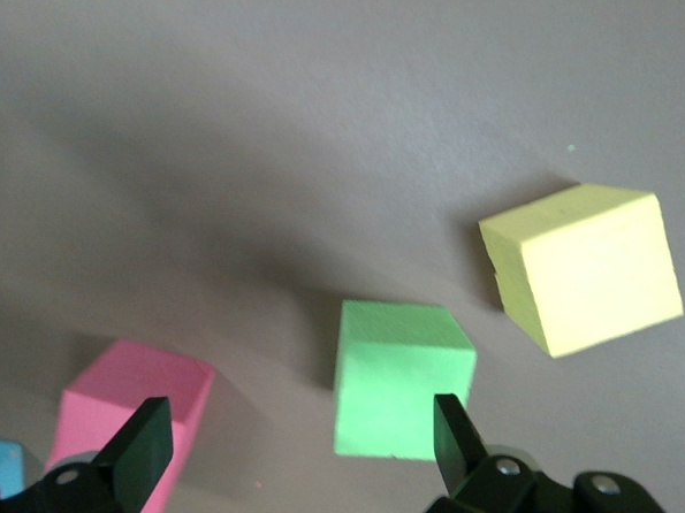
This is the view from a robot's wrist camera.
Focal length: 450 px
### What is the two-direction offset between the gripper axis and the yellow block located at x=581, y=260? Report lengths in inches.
You'd move 5 inches to the right and 2 inches up.

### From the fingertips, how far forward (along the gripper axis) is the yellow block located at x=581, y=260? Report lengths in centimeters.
That'd be 3 centimeters.

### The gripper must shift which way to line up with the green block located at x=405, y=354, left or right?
Right!

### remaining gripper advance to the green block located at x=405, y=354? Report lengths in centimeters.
About 3 centimeters, forward only.

